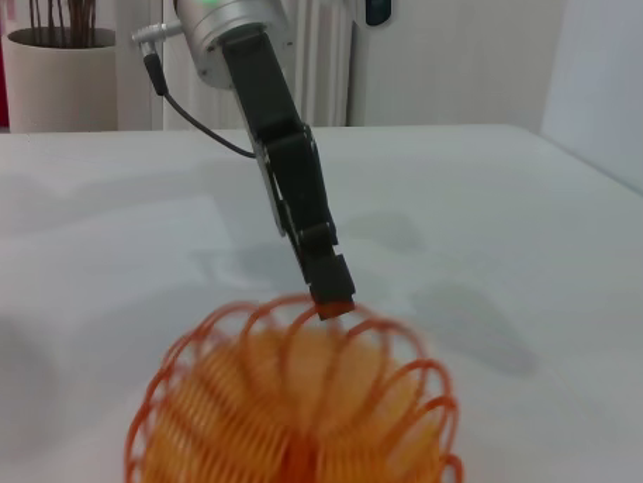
Query: what is distance of point (x=418, y=111) to the camera
In millimetres, please.
Result: 1274 millimeters
Query: From the camera, how far is point (x=486, y=283) in millimetres?
Result: 562 millimeters
Query: Quick one: point (x=201, y=145) or point (x=168, y=316), which is farther out from the camera?
Result: point (x=201, y=145)
Query: Give me the depth of point (x=27, y=262). In millimetres, please.
Result: 555 millimeters
Query: What's the camera depth reading for point (x=616, y=37) in millimetres?
Result: 771 millimeters
Query: Give me the range from the camera to point (x=266, y=252). In millimetres, please.
Result: 588 millimeters
Query: distance point (x=266, y=252) and point (x=168, y=316)
In millimetres, please.
Result: 109 millimeters
